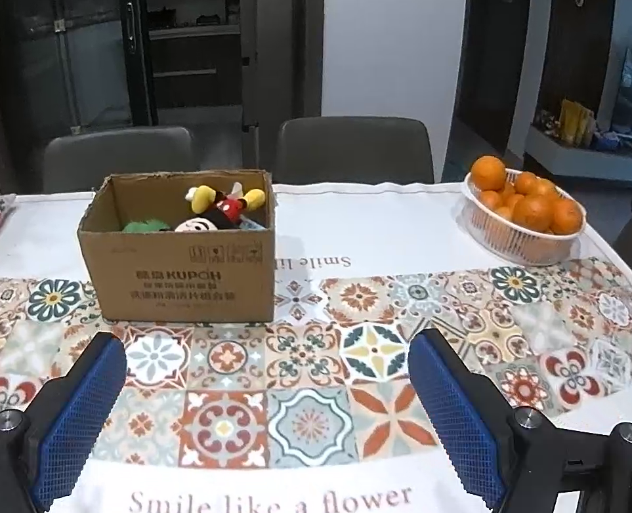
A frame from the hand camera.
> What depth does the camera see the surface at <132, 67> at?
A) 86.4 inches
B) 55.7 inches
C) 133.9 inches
B) 55.7 inches
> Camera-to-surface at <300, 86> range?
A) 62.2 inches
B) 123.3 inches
A) 62.2 inches
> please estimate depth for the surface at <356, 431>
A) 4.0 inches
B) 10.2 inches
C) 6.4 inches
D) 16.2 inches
D) 16.2 inches
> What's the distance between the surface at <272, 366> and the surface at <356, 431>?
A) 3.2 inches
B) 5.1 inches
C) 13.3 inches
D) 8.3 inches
B) 5.1 inches
